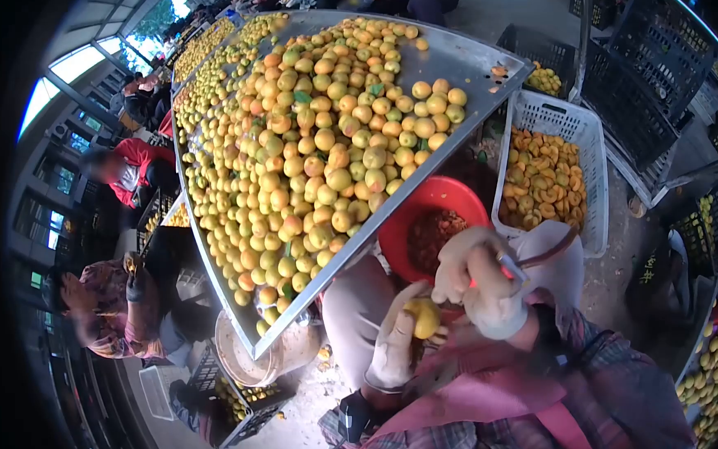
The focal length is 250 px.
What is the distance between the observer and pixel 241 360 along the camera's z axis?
0.763 meters

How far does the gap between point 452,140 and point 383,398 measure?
482 millimetres

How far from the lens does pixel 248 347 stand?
0.508 metres

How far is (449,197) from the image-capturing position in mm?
716

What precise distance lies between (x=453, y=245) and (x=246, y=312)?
0.561 metres

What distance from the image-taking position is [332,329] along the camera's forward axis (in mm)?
444

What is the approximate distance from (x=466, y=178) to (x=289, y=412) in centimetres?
123.3

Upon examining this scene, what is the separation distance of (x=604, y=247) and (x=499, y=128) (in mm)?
645

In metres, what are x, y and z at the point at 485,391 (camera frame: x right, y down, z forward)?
(0.131, 0.181, 0.201)

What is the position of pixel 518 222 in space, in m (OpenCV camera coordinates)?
(0.477, -0.009, 0.652)

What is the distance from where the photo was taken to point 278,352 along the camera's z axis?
0.650m

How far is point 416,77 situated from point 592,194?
0.663 metres

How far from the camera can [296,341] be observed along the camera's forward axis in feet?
2.519

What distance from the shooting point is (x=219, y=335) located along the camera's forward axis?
748 mm

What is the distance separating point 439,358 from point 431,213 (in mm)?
549

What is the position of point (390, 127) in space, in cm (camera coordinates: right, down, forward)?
(6.9, -22.6, 55.5)

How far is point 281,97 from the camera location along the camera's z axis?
0.553 m

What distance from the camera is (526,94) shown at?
0.622 m
